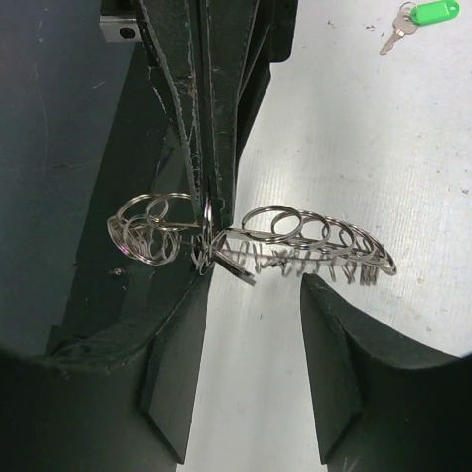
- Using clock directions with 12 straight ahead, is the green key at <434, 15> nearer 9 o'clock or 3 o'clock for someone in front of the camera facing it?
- 9 o'clock
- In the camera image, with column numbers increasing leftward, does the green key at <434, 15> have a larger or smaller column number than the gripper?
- smaller
